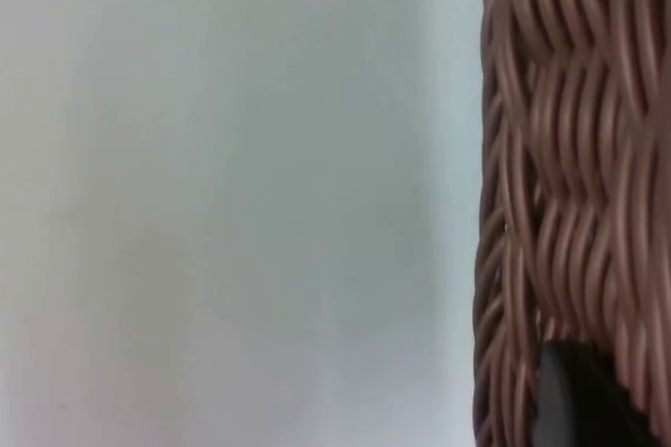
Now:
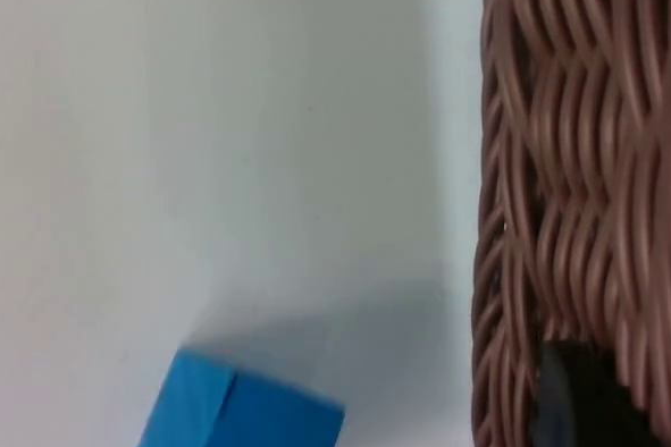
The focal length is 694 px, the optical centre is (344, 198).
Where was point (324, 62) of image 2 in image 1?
[134, 378]
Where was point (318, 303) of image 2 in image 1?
out of view
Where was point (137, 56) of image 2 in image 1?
out of view
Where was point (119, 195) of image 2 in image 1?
out of view
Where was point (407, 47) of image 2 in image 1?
[255, 341]
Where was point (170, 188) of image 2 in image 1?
out of view
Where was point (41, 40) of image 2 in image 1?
out of view
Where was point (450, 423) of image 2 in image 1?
out of view
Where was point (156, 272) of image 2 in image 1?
out of view
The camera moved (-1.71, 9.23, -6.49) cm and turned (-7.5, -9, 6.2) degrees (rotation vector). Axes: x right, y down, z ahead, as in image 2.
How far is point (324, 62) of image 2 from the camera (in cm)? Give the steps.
In image 1: (134, 378)
Lens distortion: small
Without the rotation = (134, 378) rotated by (7.5, 9, -6.2) degrees = (267, 294)
Parallax in y = 294 − 62 = 232 px
Pixels from centre = 294 − 198 = 96 px
Depth = (focal length × move down − pixels from centre × move ahead) / parallax = (694 × 9.23 − 96 × (-6.49)) / 232 = (6405.62 − (-623.04)) / 232 = 7028.66 / 232 = 30.3 cm
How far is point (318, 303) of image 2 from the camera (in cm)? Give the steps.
In image 1: out of view, so can't triangulate
Depth ≈ 30.3 cm
